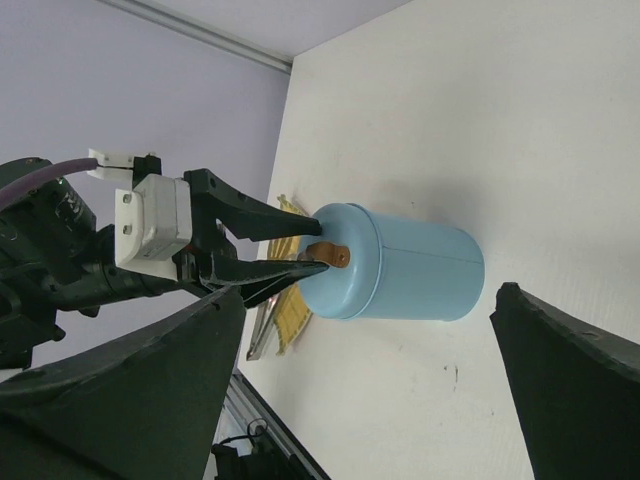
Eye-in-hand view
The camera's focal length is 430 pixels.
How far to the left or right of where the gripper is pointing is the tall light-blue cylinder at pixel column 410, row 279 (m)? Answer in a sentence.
Centering the tool tip on the tall light-blue cylinder at pixel column 410, row 279 calls for a sideways translation of 0.036 m to the right.
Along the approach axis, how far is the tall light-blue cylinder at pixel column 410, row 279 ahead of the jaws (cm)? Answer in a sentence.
The approach-axis offset between the TCP and the tall light-blue cylinder at pixel column 410, row 279 is 14.0 cm.
